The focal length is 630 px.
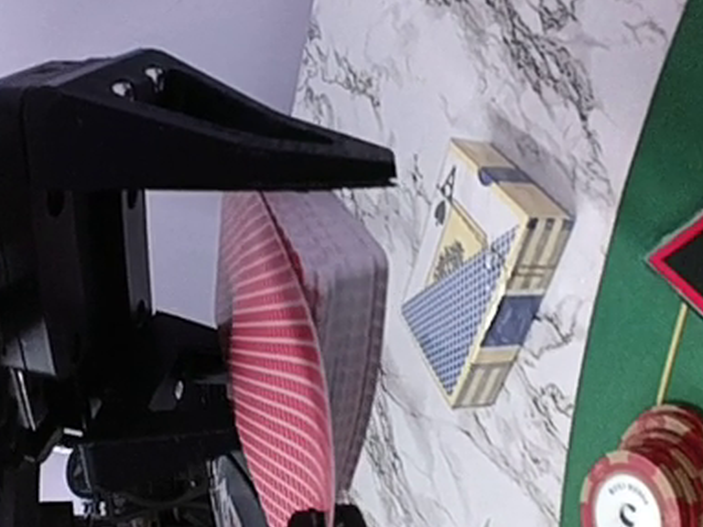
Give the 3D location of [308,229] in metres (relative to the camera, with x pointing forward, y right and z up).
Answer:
(0.114, -0.008, 0.006)

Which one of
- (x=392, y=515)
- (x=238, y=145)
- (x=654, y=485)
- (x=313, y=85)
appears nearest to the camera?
(x=238, y=145)

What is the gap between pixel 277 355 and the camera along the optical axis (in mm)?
118

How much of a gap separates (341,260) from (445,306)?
15.8cm

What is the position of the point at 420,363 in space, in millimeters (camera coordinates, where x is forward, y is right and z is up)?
(319, 35, -51)

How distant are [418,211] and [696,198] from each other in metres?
0.178

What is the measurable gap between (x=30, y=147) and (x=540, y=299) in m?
0.180

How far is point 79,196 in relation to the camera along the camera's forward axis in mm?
140

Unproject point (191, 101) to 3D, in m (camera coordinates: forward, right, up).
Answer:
(0.155, -0.041, 0.042)

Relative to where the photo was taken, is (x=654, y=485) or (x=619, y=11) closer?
(x=654, y=485)

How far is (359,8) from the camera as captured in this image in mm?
400

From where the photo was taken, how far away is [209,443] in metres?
0.156

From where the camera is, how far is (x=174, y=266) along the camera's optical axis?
687mm

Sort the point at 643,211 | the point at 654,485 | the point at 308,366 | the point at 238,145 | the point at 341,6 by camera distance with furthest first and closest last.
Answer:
the point at 341,6, the point at 643,211, the point at 654,485, the point at 238,145, the point at 308,366

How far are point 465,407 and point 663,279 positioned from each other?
0.115 m

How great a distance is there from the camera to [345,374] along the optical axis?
0.356ft

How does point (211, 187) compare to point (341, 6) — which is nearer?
point (211, 187)

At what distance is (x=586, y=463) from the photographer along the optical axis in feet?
0.651

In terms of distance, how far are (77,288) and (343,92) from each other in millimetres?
321

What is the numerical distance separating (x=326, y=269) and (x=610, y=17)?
0.150 m

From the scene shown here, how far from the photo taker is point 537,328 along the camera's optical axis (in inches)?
9.05

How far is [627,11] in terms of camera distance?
180 mm

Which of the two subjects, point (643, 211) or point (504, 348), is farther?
point (504, 348)
